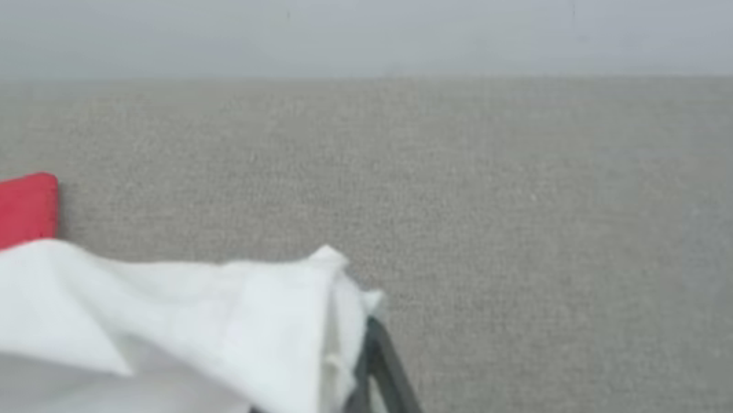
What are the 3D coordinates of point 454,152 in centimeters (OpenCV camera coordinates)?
(4.8, -3.0, 38.3)

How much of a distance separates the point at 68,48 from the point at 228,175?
342mm

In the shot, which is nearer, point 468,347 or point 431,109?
point 468,347

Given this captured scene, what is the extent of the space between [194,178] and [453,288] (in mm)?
155

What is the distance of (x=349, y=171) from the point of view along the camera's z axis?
370mm

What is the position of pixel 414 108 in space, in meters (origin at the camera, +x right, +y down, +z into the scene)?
(0.029, -0.060, 0.428)

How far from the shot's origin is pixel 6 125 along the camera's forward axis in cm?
41.7

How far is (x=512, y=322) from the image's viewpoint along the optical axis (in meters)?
0.291

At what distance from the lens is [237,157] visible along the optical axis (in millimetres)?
382

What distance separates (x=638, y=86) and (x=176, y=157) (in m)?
0.293

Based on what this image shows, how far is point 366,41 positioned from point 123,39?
0.712ft

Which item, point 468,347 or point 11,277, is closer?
point 11,277

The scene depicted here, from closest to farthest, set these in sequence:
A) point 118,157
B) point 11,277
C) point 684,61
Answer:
1. point 11,277
2. point 118,157
3. point 684,61

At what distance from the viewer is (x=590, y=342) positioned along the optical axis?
0.934ft

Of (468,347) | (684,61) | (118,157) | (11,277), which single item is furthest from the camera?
(684,61)

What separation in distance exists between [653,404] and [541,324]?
0.178ft

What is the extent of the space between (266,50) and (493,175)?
0.319 metres

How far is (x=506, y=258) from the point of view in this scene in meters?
0.319

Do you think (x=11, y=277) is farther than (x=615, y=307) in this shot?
No

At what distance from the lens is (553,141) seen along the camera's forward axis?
0.391 m

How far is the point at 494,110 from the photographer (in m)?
0.421

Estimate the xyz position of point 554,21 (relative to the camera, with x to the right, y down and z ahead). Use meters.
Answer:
(0.156, -0.153, 0.593)

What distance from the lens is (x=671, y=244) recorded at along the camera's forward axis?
32.9 cm
